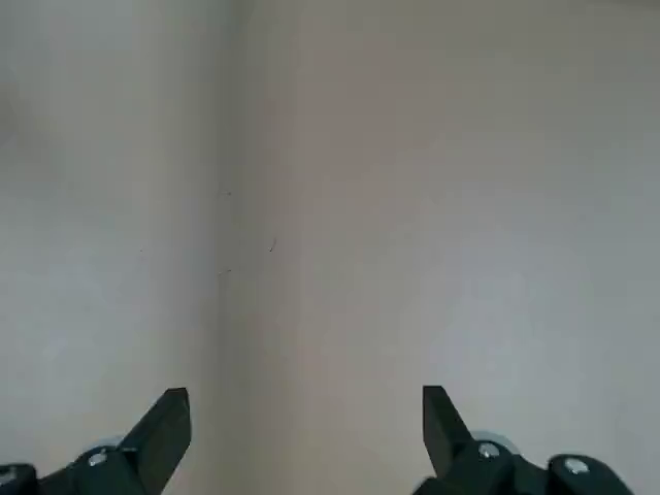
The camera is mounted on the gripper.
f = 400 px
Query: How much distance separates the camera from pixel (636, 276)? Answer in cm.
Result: 60.4
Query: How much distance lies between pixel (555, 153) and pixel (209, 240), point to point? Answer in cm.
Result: 52.5
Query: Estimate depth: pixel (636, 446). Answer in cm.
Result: 61.5
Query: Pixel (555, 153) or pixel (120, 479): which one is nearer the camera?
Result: pixel (120, 479)
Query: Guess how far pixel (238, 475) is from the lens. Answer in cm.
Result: 60.7
